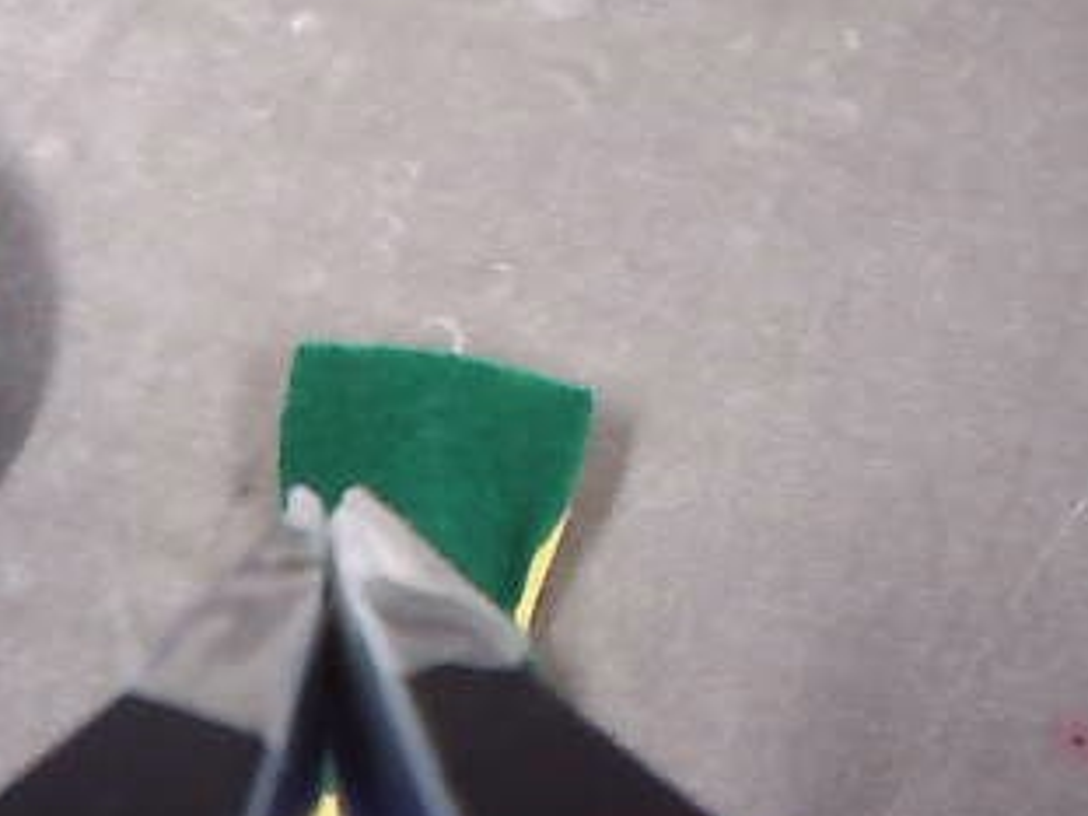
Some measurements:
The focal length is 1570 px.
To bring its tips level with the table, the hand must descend 203 millimeters.
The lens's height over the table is 323 millimeters.
